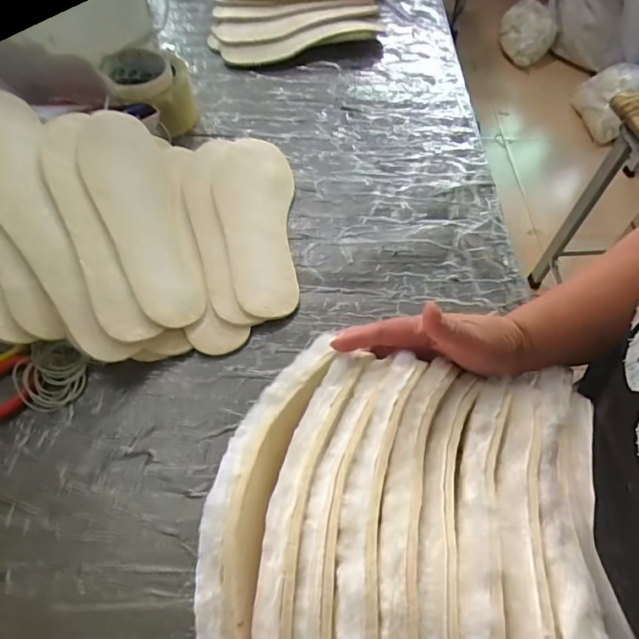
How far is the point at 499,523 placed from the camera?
29.7 centimetres

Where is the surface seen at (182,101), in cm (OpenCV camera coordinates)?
(-17.4, -27.6, 60.6)

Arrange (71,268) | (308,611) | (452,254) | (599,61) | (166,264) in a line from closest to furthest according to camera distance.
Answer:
1. (308,611)
2. (71,268)
3. (166,264)
4. (452,254)
5. (599,61)

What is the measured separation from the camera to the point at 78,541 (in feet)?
1.20

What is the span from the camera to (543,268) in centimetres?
138.9

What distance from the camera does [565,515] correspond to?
0.989 ft

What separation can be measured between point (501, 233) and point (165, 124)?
0.42 metres

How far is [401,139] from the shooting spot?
2.069 feet

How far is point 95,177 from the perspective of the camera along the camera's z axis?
47.6cm

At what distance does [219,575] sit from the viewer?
27.5cm

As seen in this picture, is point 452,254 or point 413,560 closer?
point 413,560

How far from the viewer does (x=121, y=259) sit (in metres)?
0.45

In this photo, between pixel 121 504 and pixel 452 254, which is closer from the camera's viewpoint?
pixel 121 504

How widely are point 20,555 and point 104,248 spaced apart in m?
0.26

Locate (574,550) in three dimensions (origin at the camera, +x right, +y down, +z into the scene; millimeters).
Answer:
(151, 137, 283)

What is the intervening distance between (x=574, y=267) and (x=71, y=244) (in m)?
1.35

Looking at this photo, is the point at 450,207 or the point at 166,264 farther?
the point at 450,207

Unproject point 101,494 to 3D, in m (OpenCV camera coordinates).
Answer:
(-0.176, 0.141, 0.386)

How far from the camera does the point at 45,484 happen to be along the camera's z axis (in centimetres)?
38.7

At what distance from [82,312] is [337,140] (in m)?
0.38

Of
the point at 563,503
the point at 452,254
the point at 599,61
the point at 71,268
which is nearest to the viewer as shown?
the point at 563,503

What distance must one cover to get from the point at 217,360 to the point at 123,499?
14.1cm

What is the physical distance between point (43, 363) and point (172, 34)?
0.55 m
